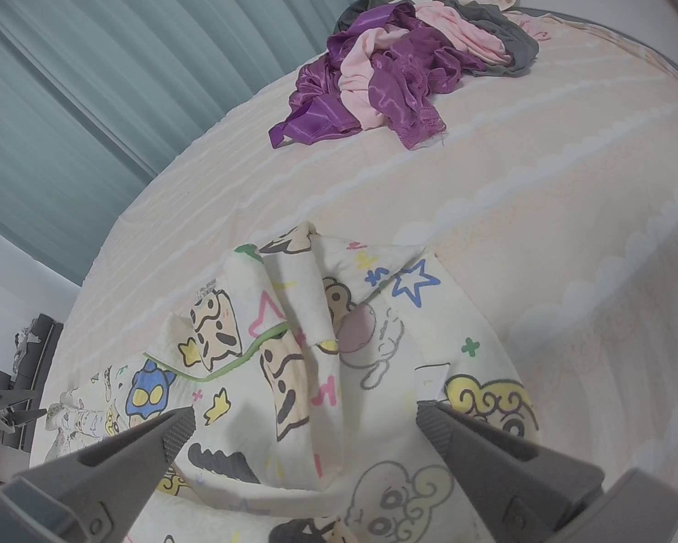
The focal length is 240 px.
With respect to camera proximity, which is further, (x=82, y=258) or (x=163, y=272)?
(x=82, y=258)

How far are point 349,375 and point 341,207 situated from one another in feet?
0.394

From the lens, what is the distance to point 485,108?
183 mm

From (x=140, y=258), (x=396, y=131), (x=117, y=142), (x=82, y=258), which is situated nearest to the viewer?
(x=396, y=131)

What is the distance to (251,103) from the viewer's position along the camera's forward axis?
743 mm

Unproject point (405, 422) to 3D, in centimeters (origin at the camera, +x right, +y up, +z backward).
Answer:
(3.0, -6.1, -8.7)

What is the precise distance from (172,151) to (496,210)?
1666 mm

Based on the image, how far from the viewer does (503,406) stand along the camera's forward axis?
0.249 feet

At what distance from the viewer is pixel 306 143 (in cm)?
27.1

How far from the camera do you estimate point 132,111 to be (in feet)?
2.939

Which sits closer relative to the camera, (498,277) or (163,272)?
(498,277)

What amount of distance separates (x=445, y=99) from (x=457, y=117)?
5.0 cm

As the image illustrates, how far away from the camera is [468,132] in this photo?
17.1cm

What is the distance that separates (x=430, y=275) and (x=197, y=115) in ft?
5.129

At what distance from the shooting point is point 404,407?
90mm

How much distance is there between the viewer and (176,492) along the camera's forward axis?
0.086 metres

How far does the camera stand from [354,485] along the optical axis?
77 mm

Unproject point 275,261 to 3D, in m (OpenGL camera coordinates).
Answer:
(-0.030, 0.005, -0.110)

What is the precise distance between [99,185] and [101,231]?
42.9cm

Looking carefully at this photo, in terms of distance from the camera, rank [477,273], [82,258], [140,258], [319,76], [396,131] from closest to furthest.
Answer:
[477,273] → [396,131] → [319,76] → [140,258] → [82,258]

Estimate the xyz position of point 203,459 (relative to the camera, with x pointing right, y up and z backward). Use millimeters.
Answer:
(-67, -96, -87)

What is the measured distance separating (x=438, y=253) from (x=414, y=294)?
0.027 m

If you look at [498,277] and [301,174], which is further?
[301,174]
